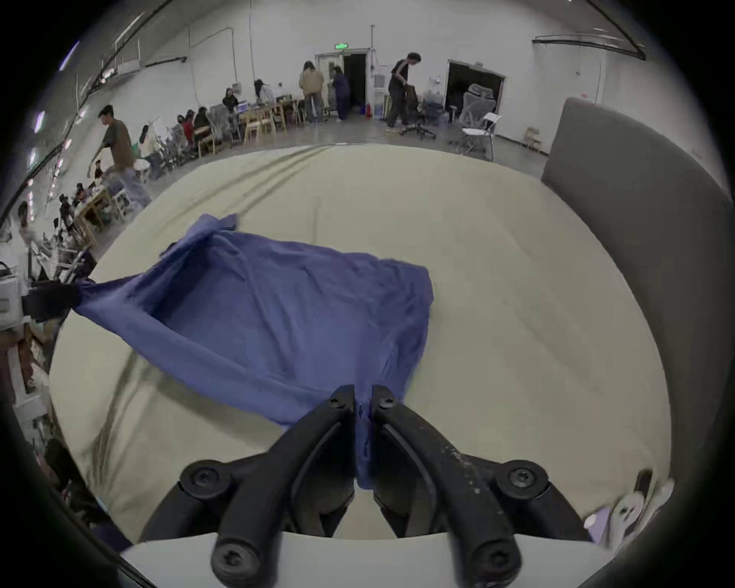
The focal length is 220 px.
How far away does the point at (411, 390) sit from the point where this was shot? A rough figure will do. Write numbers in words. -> nine inches
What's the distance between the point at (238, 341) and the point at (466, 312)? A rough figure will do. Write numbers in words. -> twelve inches
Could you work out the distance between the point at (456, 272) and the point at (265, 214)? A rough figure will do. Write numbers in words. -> seventeen inches
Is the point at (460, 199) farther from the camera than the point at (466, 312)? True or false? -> true
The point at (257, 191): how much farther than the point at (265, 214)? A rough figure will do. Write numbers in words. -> three inches
